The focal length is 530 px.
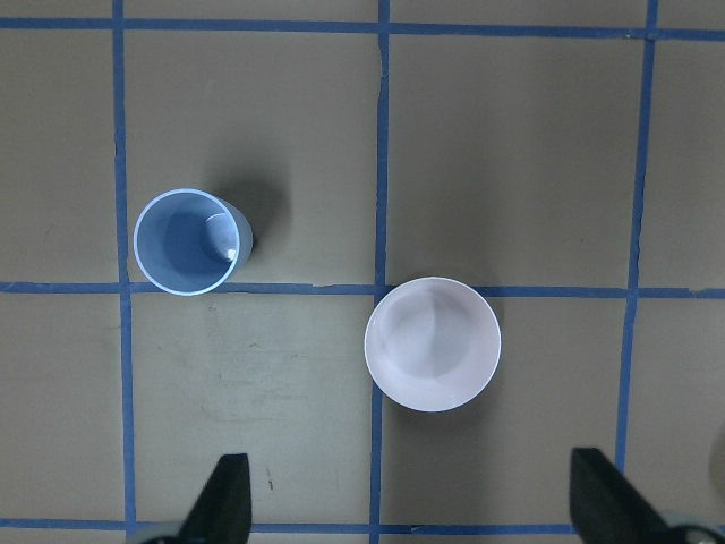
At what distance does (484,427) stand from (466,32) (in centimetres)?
37.6

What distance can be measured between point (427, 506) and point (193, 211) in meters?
0.370

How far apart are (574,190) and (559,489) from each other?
0.300 m

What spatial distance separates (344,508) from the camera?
0.539 meters

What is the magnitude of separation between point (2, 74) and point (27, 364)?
10.73 inches

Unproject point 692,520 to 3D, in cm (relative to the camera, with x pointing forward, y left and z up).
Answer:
(54.3, -33.1, -25.8)

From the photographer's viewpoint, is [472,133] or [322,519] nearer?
[472,133]

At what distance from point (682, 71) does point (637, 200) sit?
4.76 inches

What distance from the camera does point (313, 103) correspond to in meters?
0.484

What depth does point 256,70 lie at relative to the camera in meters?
0.479

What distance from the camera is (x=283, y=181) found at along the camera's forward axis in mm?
494

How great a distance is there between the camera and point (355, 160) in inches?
19.37

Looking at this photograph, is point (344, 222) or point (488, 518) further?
point (488, 518)

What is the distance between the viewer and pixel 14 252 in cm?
50.1

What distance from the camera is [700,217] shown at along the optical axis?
0.502 meters

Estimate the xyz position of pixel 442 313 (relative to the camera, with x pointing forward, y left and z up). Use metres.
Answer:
(0.507, -0.067, -0.041)

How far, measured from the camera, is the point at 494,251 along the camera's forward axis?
50.6 centimetres

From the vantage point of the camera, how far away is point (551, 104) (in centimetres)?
48.6

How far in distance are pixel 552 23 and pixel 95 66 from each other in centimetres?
41.3

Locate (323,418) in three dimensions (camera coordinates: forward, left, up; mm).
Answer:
(526, 48, -147)

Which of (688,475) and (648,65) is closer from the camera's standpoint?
(648,65)
